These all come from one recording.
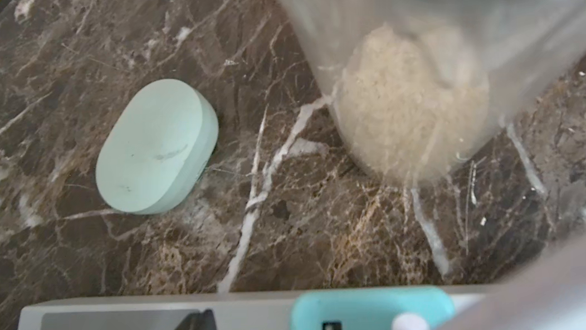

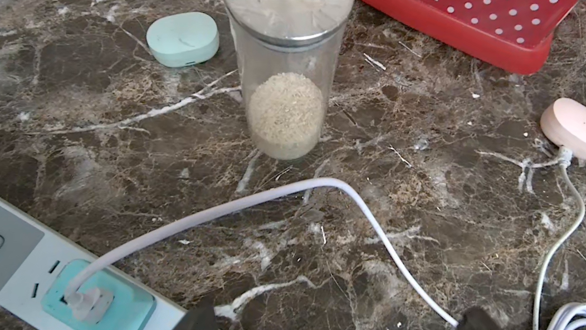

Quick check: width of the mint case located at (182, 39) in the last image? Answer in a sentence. A grasp on the mint case located at (182, 39) in the last image requires a jaw opening of about 2.3 inches.
